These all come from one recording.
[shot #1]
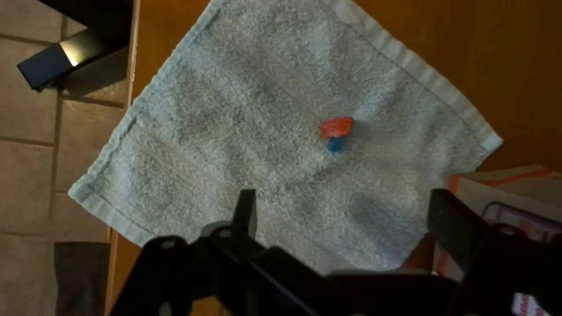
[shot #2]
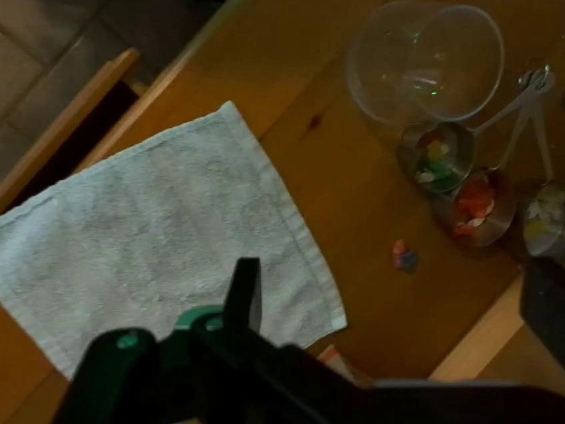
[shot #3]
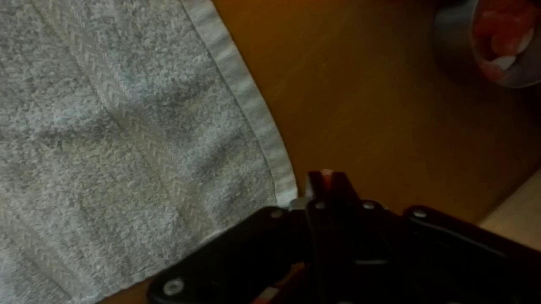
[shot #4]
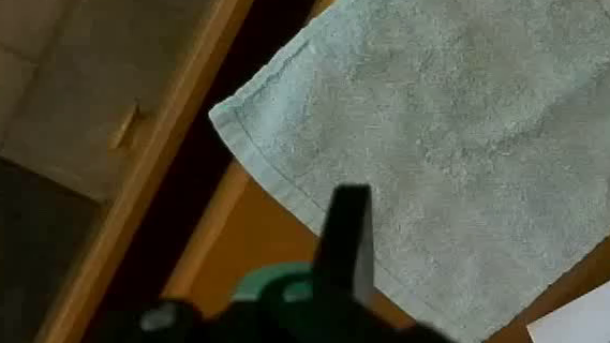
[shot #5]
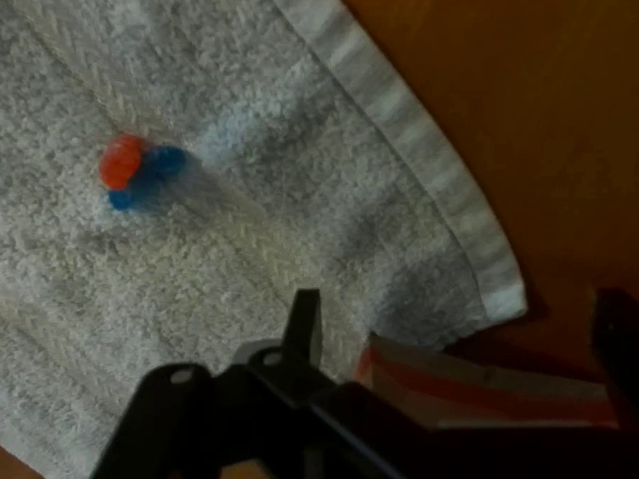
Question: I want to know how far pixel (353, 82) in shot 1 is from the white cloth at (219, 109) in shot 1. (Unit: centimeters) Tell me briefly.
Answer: 9.8cm

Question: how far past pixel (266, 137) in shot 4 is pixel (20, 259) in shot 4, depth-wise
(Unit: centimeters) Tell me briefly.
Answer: Around 98.5cm, I think.

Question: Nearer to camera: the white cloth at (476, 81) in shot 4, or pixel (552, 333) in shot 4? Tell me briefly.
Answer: The white cloth at (476, 81) in shot 4, it seems.

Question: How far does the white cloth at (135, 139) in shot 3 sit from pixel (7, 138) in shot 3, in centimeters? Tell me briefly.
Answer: Around 6.5cm, point to point.

